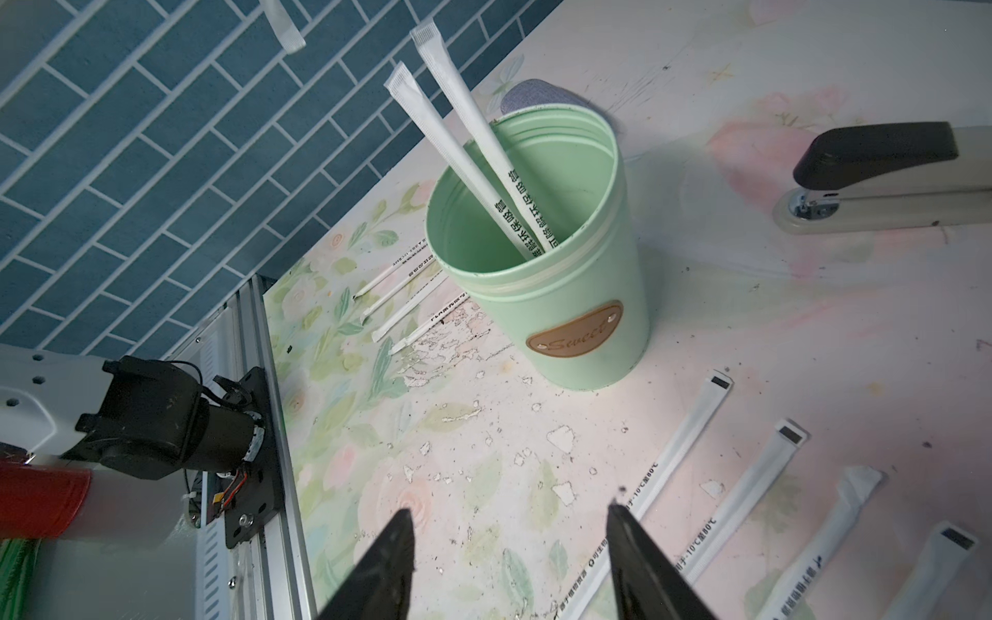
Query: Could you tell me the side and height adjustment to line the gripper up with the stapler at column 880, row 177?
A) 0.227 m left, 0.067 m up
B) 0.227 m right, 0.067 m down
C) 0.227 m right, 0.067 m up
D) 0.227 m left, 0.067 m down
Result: C
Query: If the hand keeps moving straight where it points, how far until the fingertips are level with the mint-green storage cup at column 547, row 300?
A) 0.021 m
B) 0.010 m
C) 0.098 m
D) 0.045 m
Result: C
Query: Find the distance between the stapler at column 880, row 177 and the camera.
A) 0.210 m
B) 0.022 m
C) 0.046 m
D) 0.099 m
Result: A
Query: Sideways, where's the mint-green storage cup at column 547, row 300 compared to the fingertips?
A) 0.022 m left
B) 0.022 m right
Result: B
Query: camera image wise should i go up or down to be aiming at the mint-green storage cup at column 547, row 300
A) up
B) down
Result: A
